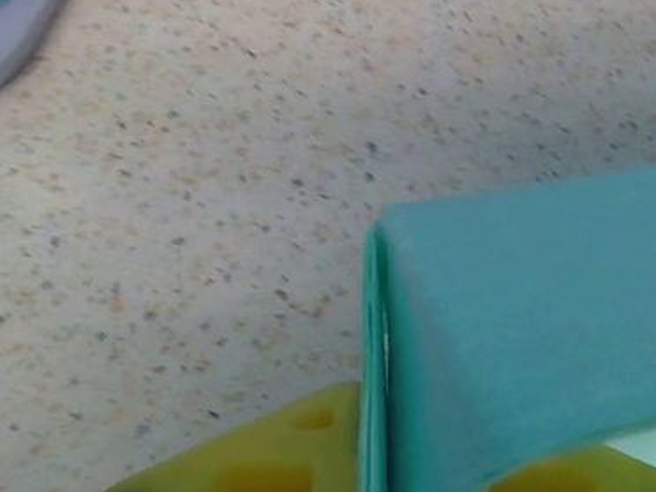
What is the depth value of point <113, 478>?
[A] 0.17 m [B] 0.30 m
Answer: [A] 0.17 m
Can you see whether point <214, 41> or point <342, 397> is farther from the camera?
[A] point <342, 397> [B] point <214, 41>
Answer: [B] point <214, 41>
Point <508, 78>: how much farther than point <140, 309>?
[A] 0.03 m [B] 0.02 m
Answer: [A] 0.03 m
Tell me the distance from the viewpoint to point <154, 124>.
[A] 0.67 m [B] 0.39 m [C] 1.14 m [D] 0.23 m
Answer: [D] 0.23 m
What's the z-distance of point <549, 469> from the camera?
[A] 0.03 m [B] 0.02 m [C] 0.07 m [D] 0.01 m
Answer: [C] 0.07 m
